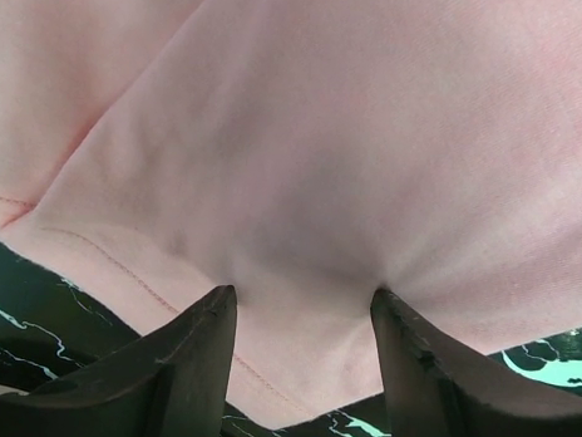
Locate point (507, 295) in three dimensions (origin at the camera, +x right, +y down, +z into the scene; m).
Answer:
(0.059, 0.021, 0.130)

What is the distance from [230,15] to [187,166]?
0.144 ft

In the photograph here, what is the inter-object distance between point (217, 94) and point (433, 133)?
2.11 inches

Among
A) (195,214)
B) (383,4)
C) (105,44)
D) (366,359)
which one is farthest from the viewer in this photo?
(366,359)

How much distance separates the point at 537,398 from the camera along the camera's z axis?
0.067 metres

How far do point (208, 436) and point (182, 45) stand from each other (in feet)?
0.307

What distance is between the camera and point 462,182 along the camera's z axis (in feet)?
0.380

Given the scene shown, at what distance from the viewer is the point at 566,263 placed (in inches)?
4.81

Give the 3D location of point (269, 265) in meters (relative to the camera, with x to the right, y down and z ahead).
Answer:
(-0.007, 0.014, 0.148)

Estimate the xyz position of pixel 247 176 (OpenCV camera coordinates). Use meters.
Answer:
(-0.012, -0.011, 0.135)

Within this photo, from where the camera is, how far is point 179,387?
0.089 meters

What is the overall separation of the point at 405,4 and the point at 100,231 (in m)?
0.113

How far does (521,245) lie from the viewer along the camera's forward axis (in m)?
0.120

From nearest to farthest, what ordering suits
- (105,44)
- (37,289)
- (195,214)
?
1. (105,44)
2. (195,214)
3. (37,289)

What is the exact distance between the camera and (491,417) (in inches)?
2.29

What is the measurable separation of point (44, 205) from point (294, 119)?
3.34 inches

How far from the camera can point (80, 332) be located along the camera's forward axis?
21.8 centimetres

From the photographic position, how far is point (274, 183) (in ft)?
0.436

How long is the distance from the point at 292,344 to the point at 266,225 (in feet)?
0.170

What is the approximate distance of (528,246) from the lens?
0.393 ft

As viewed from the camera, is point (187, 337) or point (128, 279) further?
point (128, 279)

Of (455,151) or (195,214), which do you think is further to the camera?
(195,214)

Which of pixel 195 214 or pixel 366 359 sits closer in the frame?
pixel 195 214
